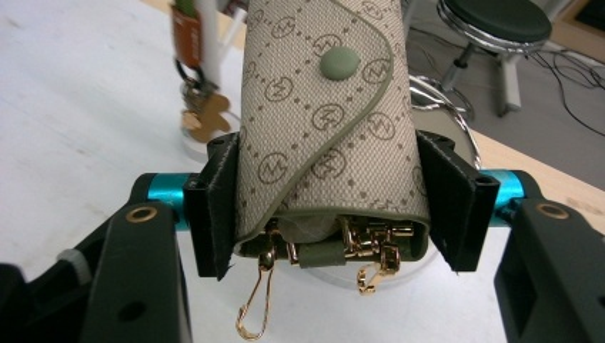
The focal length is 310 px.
Q1. Point to the pouch. It may not be in the frame, in which case answer 'null'.
A1. (324, 107)

Q2. Where in the image do you see a green snap button, and how far from the camera (in millimetres)? It may not be in the frame, in which case answer 'null'.
A2. (340, 65), 92 mm

